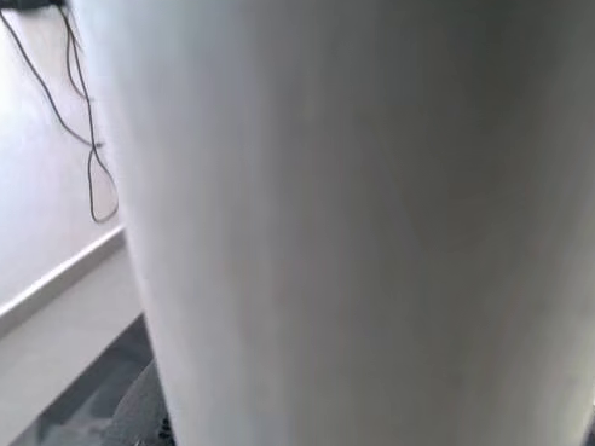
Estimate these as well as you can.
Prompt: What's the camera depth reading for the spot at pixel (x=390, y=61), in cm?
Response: 3.9 centimetres

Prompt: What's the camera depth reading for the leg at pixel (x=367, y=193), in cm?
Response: 4.3 centimetres

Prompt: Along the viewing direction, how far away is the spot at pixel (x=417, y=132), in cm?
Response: 4.0 centimetres

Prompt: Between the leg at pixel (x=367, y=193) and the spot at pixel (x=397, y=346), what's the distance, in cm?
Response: 1.7 centimetres

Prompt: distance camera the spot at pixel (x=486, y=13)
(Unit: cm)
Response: 3.7 centimetres

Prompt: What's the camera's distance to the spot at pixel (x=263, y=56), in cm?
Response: 4.0 centimetres

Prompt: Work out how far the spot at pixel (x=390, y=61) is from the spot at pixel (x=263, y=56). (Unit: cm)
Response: 1.0 centimetres

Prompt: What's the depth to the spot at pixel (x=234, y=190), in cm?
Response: 4.5 centimetres

